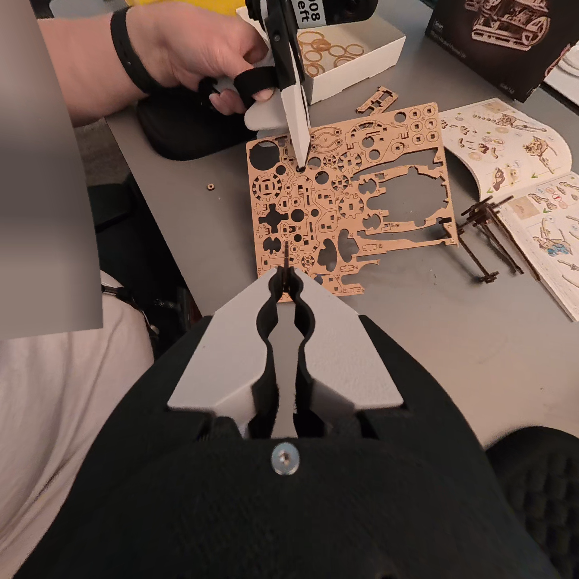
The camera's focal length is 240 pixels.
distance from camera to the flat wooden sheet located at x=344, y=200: 22.8 cm.
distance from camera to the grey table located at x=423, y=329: 23.4 cm.
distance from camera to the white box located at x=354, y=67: 33.0 cm.
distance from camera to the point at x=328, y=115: 33.2 cm.
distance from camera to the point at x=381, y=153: 22.4 cm.
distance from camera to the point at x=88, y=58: 26.1 cm.
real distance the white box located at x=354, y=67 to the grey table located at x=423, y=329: 35.5 cm.
